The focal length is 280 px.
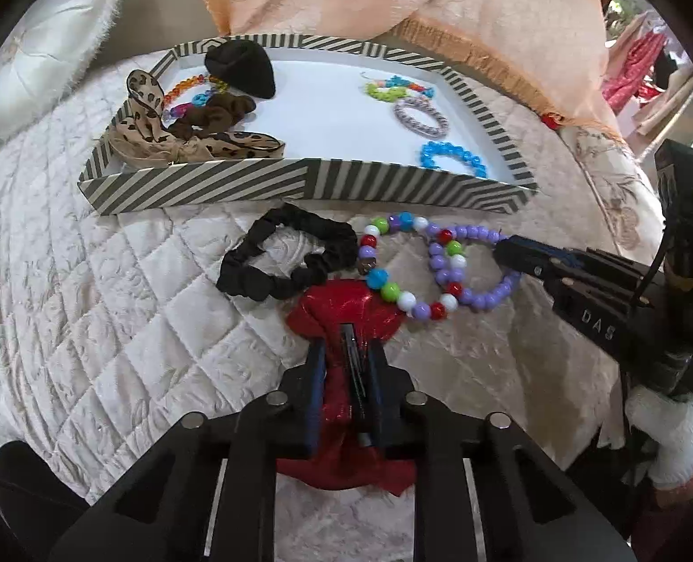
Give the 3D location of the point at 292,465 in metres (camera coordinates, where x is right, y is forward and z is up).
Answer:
(-0.021, 0.091, -0.073)

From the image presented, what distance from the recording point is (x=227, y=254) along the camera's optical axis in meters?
0.131

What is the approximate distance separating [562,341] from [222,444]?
0.229 meters

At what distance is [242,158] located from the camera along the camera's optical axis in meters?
0.140

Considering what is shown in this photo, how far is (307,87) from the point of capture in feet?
0.710

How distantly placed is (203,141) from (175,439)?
0.158m

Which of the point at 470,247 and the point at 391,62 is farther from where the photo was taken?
the point at 391,62

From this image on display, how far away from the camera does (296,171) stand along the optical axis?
0.447 ft

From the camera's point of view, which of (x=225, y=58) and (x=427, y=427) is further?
(x=225, y=58)

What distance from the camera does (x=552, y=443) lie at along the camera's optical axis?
0.129 metres

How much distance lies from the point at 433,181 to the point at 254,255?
4.50 inches

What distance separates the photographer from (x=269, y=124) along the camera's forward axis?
0.604 feet

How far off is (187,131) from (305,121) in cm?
9.2

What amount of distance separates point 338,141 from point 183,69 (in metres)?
0.226

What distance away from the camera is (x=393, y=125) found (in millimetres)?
215

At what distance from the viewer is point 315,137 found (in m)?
0.186

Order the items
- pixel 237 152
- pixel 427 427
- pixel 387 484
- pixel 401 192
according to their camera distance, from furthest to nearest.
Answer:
pixel 401 192 → pixel 237 152 → pixel 387 484 → pixel 427 427

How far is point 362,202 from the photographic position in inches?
6.77

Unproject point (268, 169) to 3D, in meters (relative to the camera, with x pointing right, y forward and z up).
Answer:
(-0.040, 0.131, 0.058)

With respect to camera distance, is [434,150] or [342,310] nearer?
[342,310]

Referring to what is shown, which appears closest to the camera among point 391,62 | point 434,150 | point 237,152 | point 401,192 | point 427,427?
point 427,427

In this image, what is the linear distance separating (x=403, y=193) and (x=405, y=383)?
0.122 metres

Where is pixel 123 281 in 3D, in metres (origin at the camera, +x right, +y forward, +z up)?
(-0.125, 0.119, 0.000)
